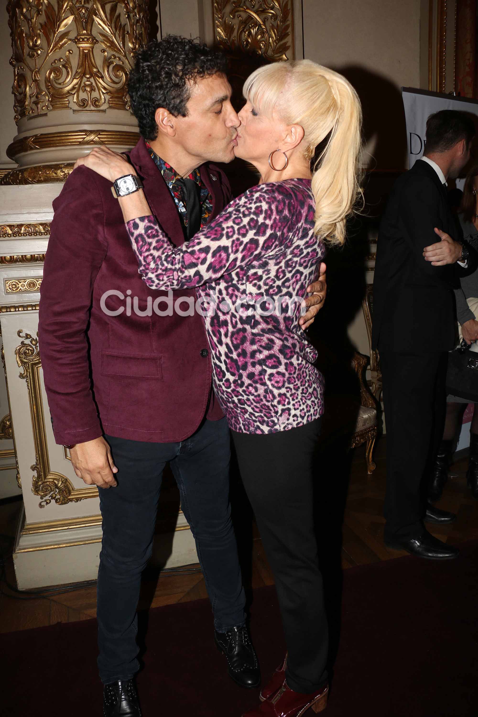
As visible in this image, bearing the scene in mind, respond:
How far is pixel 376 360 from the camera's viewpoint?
3639mm

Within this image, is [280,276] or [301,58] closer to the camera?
[280,276]

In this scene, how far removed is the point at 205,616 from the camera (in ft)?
6.82

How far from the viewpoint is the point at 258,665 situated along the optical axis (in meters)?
1.78

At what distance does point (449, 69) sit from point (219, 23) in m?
1.81

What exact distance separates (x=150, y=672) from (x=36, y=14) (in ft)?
8.19

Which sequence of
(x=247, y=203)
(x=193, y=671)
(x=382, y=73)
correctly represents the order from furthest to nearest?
(x=382, y=73) > (x=193, y=671) > (x=247, y=203)

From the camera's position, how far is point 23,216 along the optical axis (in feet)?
6.82

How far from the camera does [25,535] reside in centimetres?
226

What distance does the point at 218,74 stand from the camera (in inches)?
55.9

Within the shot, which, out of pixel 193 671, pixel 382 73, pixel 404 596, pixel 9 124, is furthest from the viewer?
pixel 382 73

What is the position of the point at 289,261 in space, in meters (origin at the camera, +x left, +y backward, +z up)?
(-0.12, -1.25, 0.23)

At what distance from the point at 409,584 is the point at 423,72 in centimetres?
353

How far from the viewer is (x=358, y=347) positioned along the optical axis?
3.81m

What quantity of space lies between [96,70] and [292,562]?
79.5 inches

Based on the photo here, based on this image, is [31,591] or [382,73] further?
[382,73]

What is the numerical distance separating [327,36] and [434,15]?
2.90 ft

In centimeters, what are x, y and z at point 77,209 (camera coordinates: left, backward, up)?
(39, -128, 36)

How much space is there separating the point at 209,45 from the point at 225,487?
2.80 m

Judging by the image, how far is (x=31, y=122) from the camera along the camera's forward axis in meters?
2.24

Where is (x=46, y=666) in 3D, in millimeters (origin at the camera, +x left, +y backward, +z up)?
(670, -1836, -1071)

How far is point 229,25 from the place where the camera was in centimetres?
331
